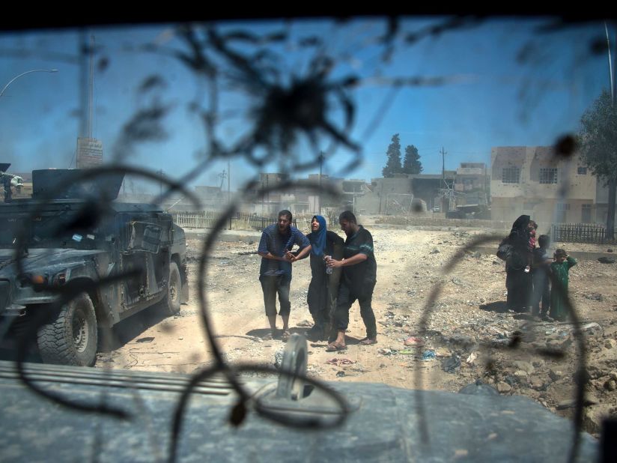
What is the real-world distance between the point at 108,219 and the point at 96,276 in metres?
0.91

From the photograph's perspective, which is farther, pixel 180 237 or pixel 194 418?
pixel 180 237

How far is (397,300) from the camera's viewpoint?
32.5 ft

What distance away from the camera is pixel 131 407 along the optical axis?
211 cm

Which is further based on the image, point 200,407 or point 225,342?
point 225,342

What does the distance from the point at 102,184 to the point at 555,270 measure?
6.17 meters

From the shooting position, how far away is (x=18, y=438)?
1869mm

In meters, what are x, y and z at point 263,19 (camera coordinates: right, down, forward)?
(-0.17, -0.79, 1.96)

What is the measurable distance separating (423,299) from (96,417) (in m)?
8.47

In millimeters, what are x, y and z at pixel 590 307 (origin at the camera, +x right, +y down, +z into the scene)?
(4702, 1268, 8571)

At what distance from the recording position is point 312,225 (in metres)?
6.52

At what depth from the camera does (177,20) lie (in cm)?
194

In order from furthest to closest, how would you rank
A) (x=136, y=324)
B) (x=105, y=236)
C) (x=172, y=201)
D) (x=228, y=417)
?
(x=136, y=324) > (x=105, y=236) > (x=172, y=201) > (x=228, y=417)

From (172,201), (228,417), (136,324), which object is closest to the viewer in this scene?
(228,417)

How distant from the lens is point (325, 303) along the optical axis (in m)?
6.86

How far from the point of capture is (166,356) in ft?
20.5

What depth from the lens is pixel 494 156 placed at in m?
16.5

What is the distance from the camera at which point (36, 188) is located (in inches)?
276

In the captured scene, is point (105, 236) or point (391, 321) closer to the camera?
point (105, 236)

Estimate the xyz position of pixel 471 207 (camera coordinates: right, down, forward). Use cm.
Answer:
(950, -138, 3016)

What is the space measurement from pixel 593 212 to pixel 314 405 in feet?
58.2

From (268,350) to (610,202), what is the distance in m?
12.3

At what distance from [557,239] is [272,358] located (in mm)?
14207
